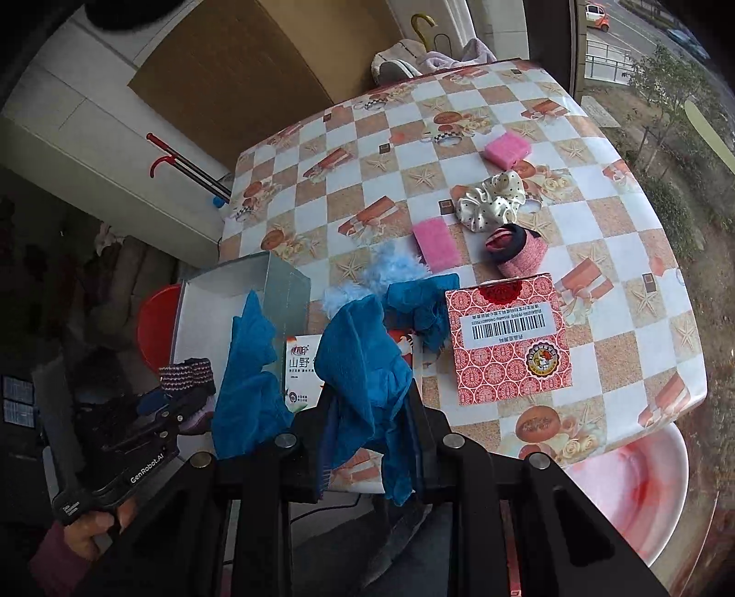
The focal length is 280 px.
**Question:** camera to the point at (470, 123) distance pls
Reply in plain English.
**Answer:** In camera coordinates, the point at (470, 123) has a depth of 15.3 in.

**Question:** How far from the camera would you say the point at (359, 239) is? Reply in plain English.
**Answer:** The point at (359, 239) is at a depth of 15.9 in.

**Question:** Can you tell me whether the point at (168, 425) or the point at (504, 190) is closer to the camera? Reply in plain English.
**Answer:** Looking at the point at (168, 425) and the point at (504, 190), what sits nearer the lens is the point at (168, 425).

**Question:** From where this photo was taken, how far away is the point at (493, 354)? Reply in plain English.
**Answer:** Seen from the camera, the point at (493, 354) lies at a depth of 6.4 in.

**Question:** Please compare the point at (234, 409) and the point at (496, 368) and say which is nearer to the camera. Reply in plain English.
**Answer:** When the point at (234, 409) and the point at (496, 368) are compared by distance to the camera, the closer is the point at (234, 409).

